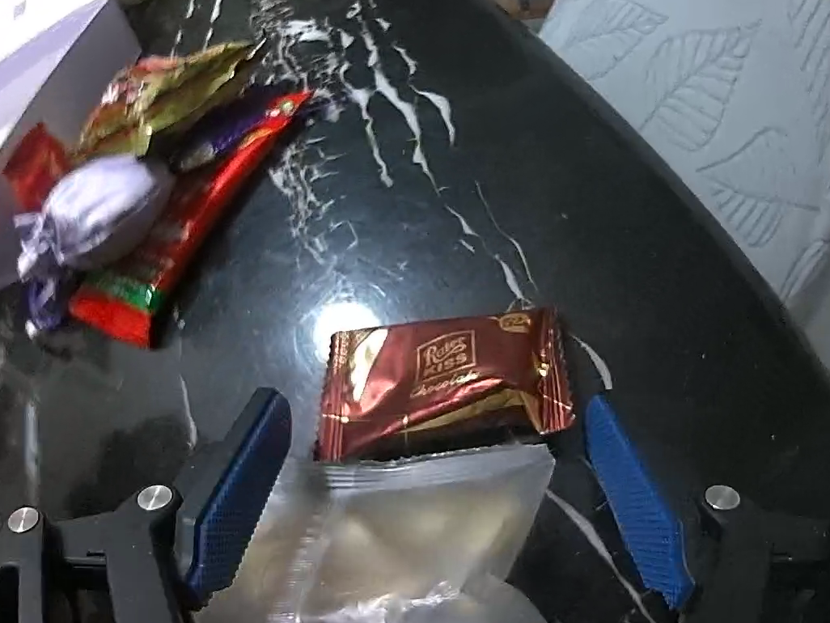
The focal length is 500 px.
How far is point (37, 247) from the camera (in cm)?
15.3
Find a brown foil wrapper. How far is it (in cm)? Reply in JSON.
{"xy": [410, 388], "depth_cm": 12.1}
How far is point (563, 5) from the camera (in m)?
0.49
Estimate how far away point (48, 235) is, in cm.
15.3
